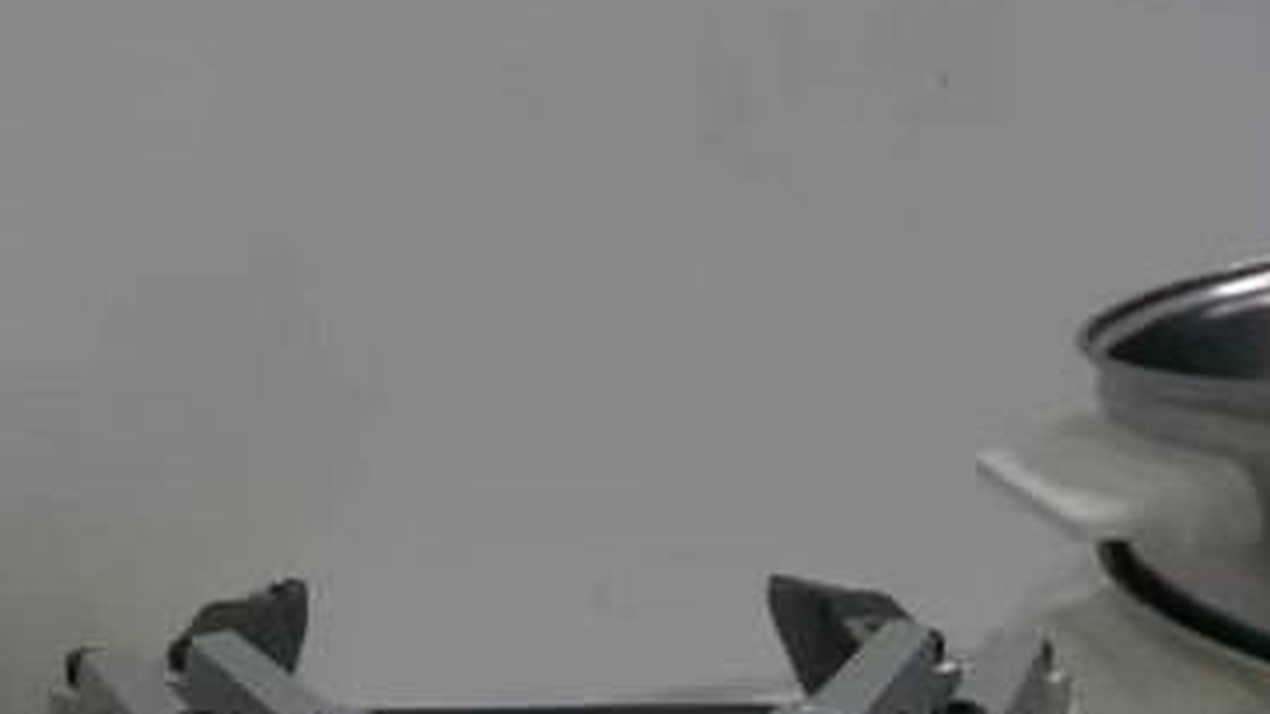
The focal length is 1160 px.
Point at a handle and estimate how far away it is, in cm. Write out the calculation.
Pixel: (1114, 484)
Opposite edges: (1000, 448), (1259, 534)
Size in the image = √((1259 − 1000)² + (534 − 448)²) = 273 px
Physical size ≈ 7.9 cm
Depth = focal length × physical size ÷ size in the image = 1160 × 7.9 ÷ 273 = 33.6 cm
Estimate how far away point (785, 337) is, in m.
0.65
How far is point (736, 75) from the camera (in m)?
0.64
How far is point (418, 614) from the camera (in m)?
0.70
